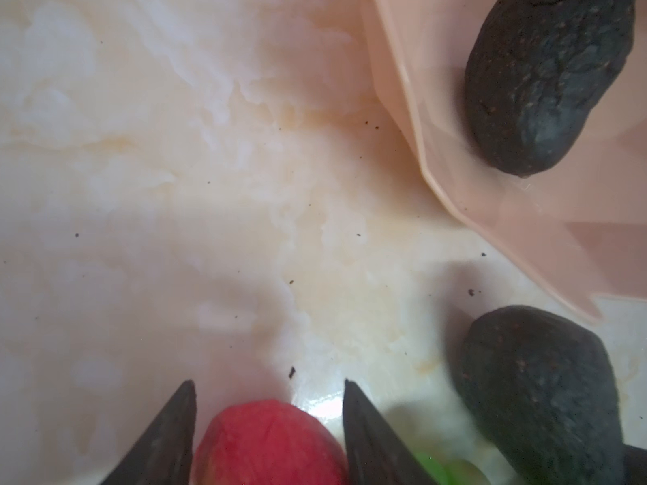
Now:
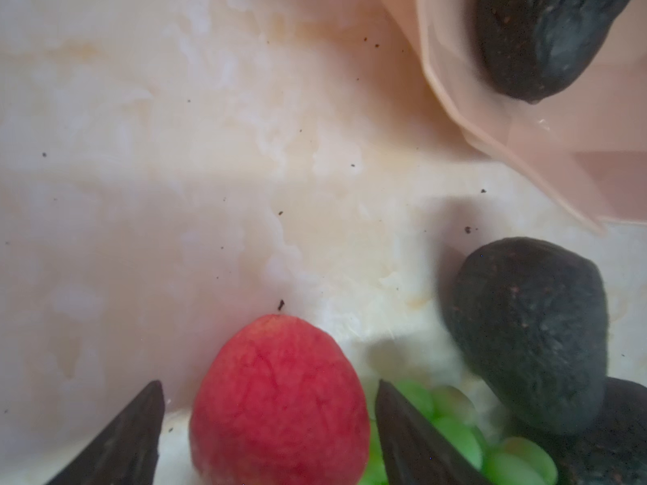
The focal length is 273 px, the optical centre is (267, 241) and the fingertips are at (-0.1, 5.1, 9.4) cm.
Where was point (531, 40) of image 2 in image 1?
[516, 128]
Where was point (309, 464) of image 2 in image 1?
out of view
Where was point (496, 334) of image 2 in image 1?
[507, 406]
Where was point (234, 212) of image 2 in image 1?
[247, 283]
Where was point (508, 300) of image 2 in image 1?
[516, 373]
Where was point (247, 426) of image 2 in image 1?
out of view
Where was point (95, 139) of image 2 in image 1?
[123, 219]
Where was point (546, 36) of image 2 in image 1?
[529, 126]
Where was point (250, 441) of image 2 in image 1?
out of view
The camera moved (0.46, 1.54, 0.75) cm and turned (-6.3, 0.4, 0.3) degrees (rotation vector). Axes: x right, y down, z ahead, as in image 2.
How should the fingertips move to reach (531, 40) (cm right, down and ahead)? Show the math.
In image 1: (516, 128)
Lens distortion: small, but non-square pixels can throw off triangulation
Depth by eye ≈ 11.6 cm
Right of the camera ≈ 11.3 cm
Down from the camera ≈ -8.0 cm
From the fingertips = (right, down, depth) − fingertips = (11.3, -8.0, 11.6) − (-0.1, 5.1, 9.4) = (11.4, -13.1, 2.2) cm
Is that point where the fingertips would close? no
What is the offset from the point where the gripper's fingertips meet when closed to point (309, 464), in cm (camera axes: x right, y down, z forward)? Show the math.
In image 1: out of view, so can't triangulate
Depth by eye ≈ 7.6 cm
Right of the camera ≈ 1.2 cm
Down from the camera ≈ 5.8 cm
From the fingertips = (right, down, depth) − fingertips = (1.2, 5.8, 7.6) − (-0.1, 5.1, 9.4) = (1.3, 0.7, -1.8) cm
Is that point where the fingertips would close? yes
